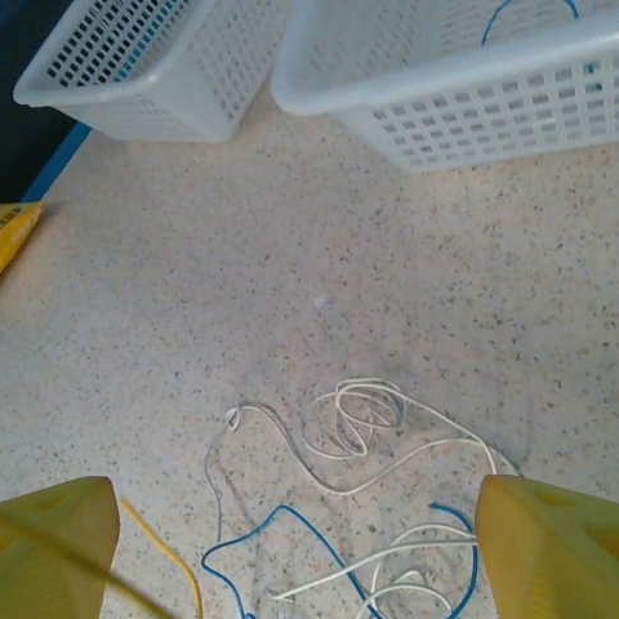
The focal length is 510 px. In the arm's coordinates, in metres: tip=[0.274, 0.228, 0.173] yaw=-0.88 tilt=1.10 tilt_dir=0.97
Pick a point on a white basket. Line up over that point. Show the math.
White basket: at (365, 44)
Where the gripper would land: (479, 574)
Offset right in the image ≈ 0.004 m
Offset up in the image ≈ 0.291 m
Image right, in the arm's axes = (cos(yaw), sin(yaw)) = (cos(-0.88), sin(-0.88)) = (0.637, -0.771)
Image up, in the arm's axes = (-sin(yaw), cos(yaw)) = (0.771, 0.637)
Move = offset right · image right + offset up · image up = 0.004 · (0.637, -0.771) + 0.291 · (0.771, 0.637) = (0.227, 0.182) m
New position = tip + move = (0.274, 0.228) + (0.227, 0.182) = (0.501, 0.410) m
Distance to move = √(0.227² + 0.182²) = 0.291 m
Lined up to begin with (within 0.02 m)? 0.291 ≥ 0.02, so no
